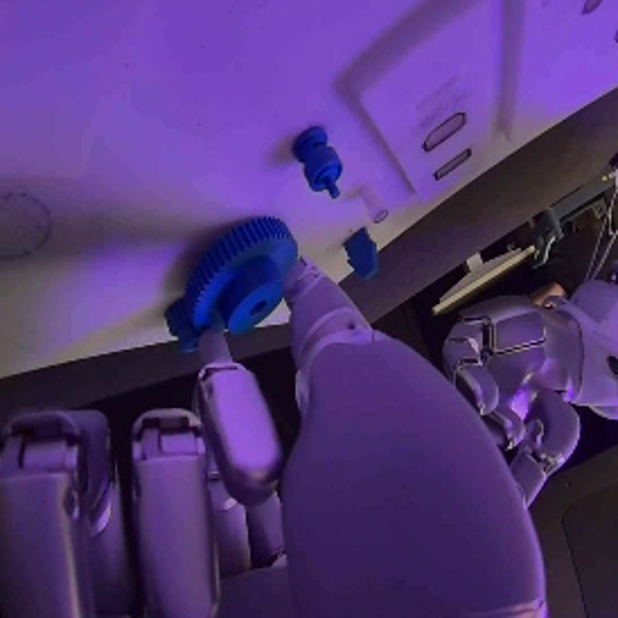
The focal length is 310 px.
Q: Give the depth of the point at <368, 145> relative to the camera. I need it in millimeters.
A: 130mm
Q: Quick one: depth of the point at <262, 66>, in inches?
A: 3.0in
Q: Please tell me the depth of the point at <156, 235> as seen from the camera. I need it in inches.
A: 4.3in
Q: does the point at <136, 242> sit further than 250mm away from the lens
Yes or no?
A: No
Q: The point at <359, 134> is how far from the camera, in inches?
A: 4.8in
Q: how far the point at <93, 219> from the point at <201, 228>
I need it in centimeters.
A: 4.6cm
